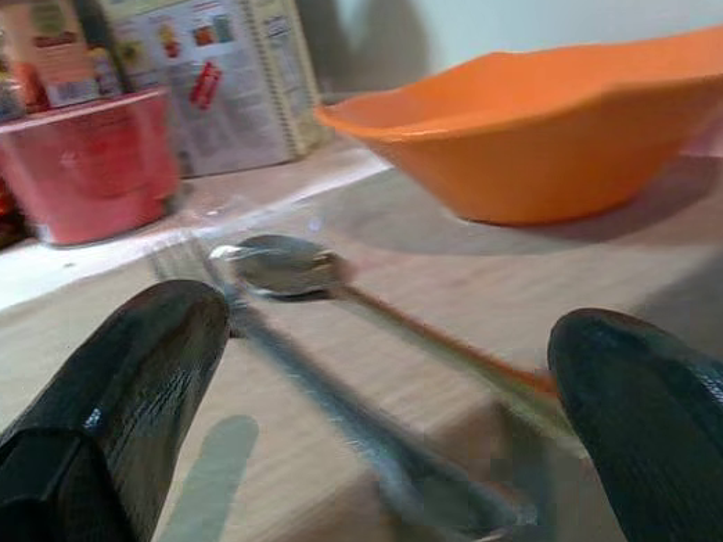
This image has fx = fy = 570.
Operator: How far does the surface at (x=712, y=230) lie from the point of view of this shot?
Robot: Approximately 22.6 centimeters.
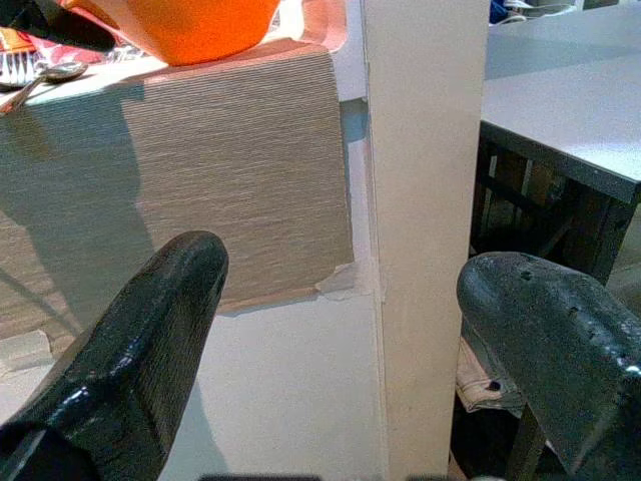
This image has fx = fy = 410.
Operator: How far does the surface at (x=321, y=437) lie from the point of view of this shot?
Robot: Approximately 52.5 centimeters.
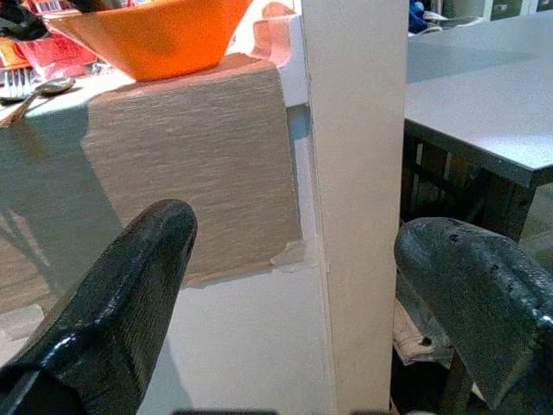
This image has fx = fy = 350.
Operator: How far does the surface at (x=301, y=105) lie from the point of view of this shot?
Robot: Approximately 32.4 centimeters.
